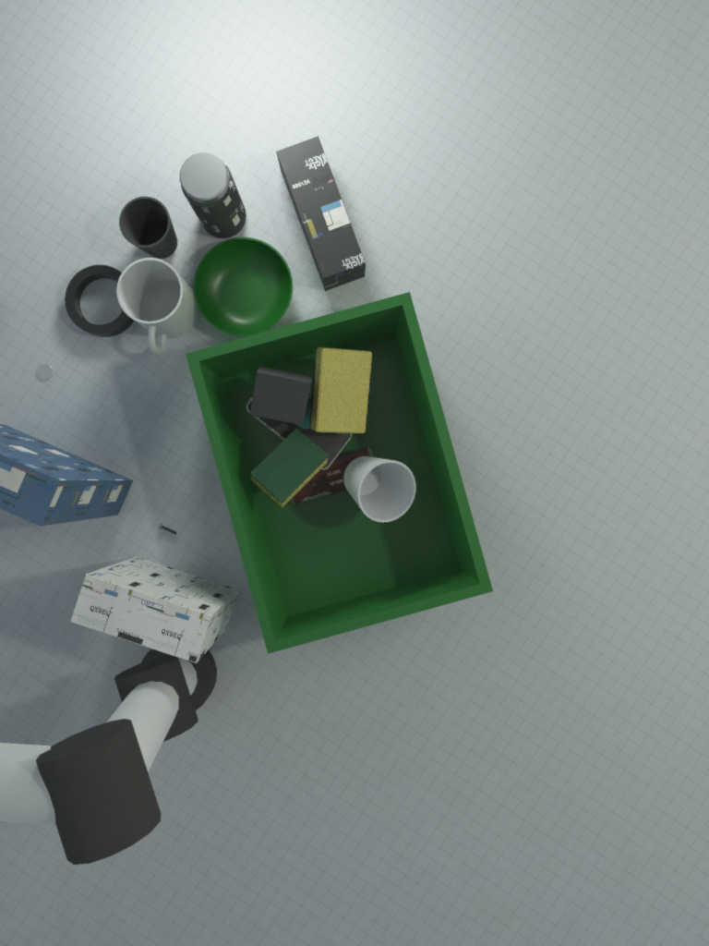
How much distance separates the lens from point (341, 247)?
40.96 inches

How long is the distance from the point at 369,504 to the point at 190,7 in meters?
0.81

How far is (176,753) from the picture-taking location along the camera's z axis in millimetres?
1100

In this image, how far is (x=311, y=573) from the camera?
1.10m

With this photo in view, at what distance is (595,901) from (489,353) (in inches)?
33.17

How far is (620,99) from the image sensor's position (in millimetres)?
1111

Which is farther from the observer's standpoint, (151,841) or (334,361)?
(151,841)

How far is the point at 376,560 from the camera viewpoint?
3.609 ft

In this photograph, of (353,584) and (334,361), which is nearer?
(334,361)

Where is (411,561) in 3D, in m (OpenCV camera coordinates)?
(0.086, 0.133, 1.100)

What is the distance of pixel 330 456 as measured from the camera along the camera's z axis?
3.427 feet

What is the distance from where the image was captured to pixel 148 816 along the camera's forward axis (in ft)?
2.13

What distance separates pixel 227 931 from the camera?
109.7cm

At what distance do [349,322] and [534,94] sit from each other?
498 millimetres

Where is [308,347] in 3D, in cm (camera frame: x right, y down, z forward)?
(-6.6, -18.0, 104.7)

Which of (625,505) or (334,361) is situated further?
(625,505)

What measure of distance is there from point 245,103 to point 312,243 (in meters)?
0.27

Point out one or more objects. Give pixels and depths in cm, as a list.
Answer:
- mug (156,299): 110.4 cm
